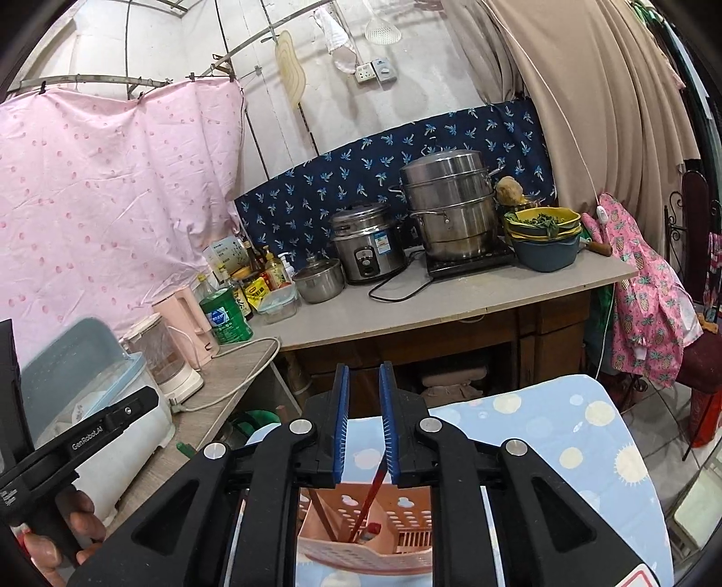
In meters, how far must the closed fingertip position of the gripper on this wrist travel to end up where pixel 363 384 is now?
0.835

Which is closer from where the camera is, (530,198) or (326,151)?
(530,198)

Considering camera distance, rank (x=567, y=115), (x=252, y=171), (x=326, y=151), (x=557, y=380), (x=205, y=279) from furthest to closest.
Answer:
(x=252, y=171) > (x=326, y=151) > (x=205, y=279) > (x=567, y=115) > (x=557, y=380)

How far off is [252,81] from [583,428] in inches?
68.34

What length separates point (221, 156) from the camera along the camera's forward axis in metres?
1.046

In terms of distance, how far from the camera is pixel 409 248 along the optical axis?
47.44 inches

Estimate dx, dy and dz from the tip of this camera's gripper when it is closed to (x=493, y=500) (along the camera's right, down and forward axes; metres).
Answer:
(0.035, 0.018, -0.073)

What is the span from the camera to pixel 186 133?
0.846 meters

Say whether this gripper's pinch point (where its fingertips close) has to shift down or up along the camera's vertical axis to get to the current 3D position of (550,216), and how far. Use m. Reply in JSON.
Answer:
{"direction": "up", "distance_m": 0.263}

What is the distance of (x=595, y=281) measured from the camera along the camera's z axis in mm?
536

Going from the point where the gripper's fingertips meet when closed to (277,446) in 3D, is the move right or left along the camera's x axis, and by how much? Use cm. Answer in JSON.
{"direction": "left", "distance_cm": 2.5}

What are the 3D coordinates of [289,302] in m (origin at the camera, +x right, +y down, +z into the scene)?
(-0.251, -0.003, 0.938)

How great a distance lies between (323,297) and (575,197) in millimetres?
1059

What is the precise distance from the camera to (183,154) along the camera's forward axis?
0.867 meters

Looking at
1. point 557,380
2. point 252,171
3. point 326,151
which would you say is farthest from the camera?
point 252,171

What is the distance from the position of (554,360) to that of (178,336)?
1.185 meters

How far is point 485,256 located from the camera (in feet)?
2.581

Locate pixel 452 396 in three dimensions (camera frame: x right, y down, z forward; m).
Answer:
(0.378, 0.392, 1.095)

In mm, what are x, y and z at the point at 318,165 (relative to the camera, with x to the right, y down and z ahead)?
(-188, -587, 1084)

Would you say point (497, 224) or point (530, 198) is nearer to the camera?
point (497, 224)

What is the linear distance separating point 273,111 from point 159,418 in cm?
134.6

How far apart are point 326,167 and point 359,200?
20.5 cm

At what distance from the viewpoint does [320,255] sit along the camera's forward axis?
1.321 meters

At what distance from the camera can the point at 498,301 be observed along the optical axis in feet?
2.048

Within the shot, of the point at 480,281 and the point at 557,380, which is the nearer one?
the point at 557,380

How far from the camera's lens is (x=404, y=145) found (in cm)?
98.4

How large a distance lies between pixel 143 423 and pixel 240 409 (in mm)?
382
